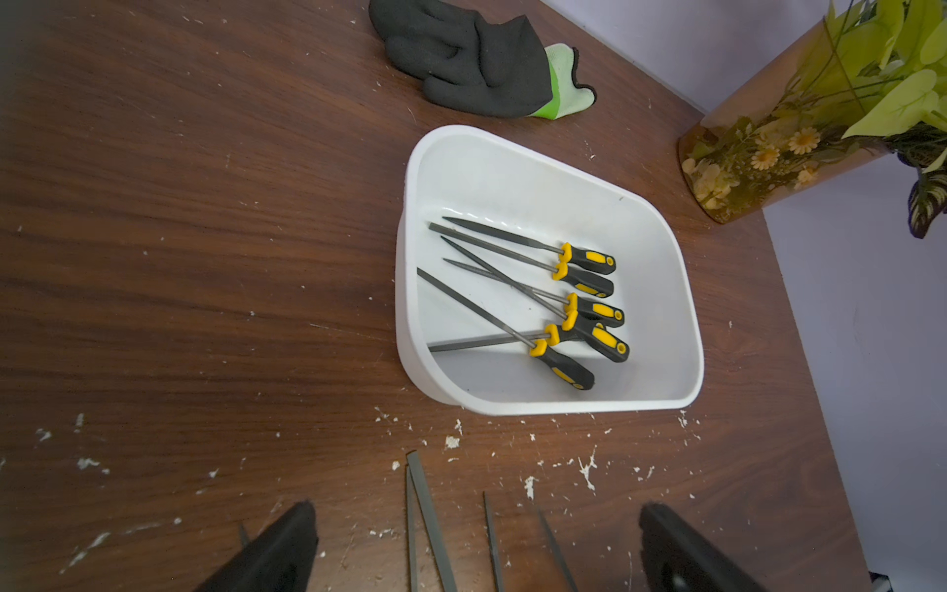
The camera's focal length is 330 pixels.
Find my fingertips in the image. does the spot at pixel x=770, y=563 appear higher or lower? lower
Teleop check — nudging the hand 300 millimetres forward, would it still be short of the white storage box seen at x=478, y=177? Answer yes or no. no
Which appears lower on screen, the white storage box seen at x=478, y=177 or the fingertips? the fingertips
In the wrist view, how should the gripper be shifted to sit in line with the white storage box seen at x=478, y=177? right by 3 millimetres; up by 66 millimetres
